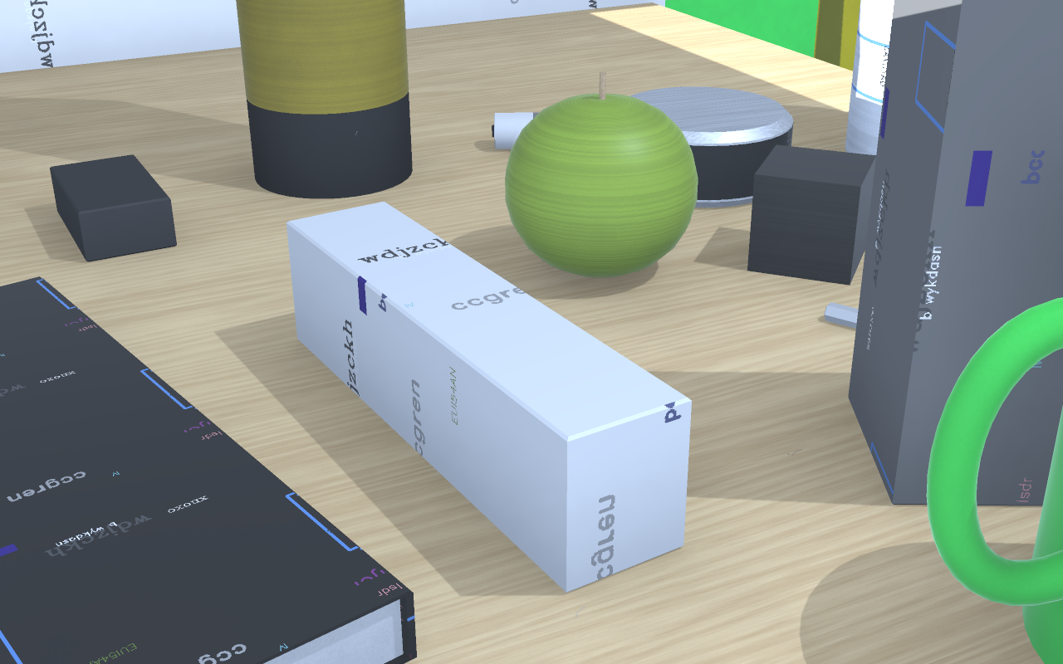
From where the camera sits, does the spot at pixel (256, 441) lie nearer than the spot at pixel (671, 228)? Reply YES or NO. Answer: YES
Give me the range from the camera to the box at (113, 207). [metres] Answer: 0.513 meters
What's the z-distance of the cube at (810, 213) from the camera, in metres? Answer: 0.485 meters
Is the distance from the camera to the spot at pixel (678, 102) greater than the distance to the spot at pixel (771, 313)? Reply YES or NO. Answer: YES
Out of the spot at pixel (109, 289) and the spot at pixel (334, 270), which is closer in? Answer: the spot at pixel (334, 270)
Is distance camera to the spot at pixel (498, 95) smaller than 1 meter? Reply YES or NO. Answer: YES
Estimate, in the real 3D scene, the distance from the box at (113, 207) to the spot at pixel (771, 313). [metres] Answer: 0.265 meters
